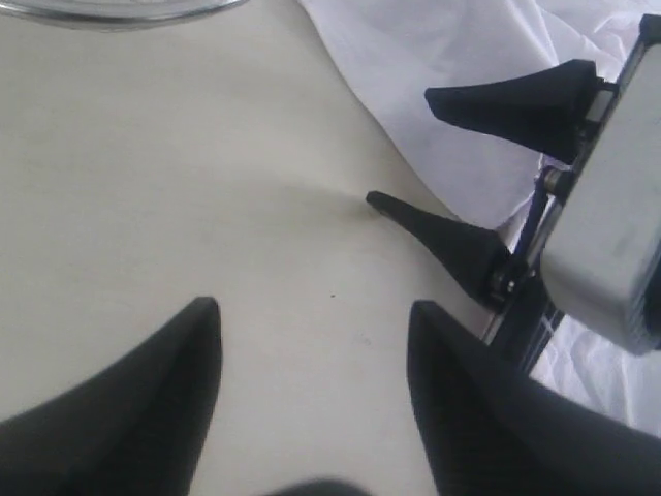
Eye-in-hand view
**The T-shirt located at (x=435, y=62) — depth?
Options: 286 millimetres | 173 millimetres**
286 millimetres

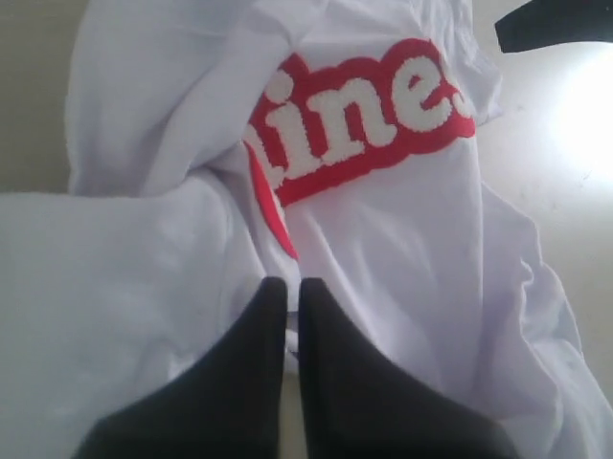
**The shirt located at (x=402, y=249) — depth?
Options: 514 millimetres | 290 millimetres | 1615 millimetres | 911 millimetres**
290 millimetres

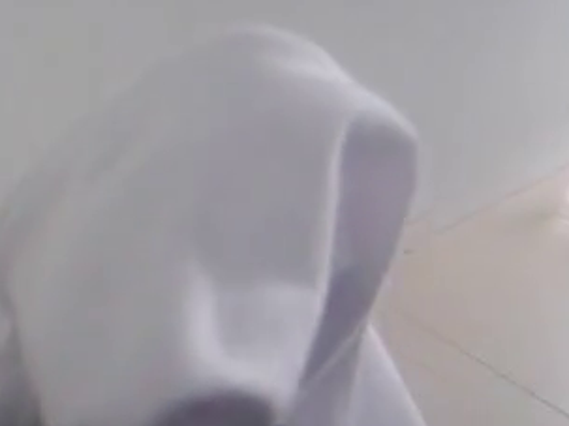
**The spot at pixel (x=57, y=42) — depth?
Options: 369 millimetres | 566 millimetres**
566 millimetres

